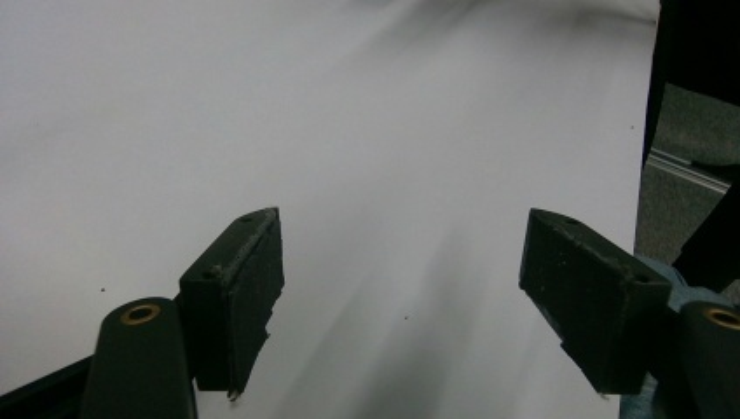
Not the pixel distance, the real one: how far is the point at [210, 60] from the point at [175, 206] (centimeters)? Estimated: 10.8 cm.
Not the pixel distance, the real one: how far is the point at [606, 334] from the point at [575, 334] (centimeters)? Estimated: 0.9 cm.
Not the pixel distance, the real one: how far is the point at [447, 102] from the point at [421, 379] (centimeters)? Estimated: 15.1 cm.
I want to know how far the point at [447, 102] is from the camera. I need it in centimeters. Approximately 21.6 cm.
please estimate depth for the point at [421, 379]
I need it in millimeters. 126 mm from the camera.
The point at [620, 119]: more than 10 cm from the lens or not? yes
